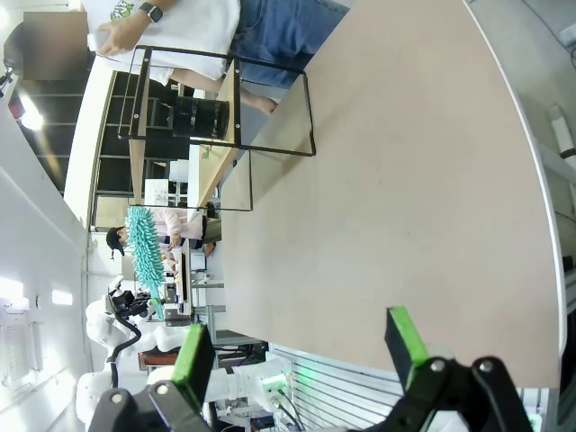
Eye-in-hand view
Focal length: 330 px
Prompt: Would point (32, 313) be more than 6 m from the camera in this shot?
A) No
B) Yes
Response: A

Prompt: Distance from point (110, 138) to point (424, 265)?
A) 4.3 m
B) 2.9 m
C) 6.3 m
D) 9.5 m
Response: C

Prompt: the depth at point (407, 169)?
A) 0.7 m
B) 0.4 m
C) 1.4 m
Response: B

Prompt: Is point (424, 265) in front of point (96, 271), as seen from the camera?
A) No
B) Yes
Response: B

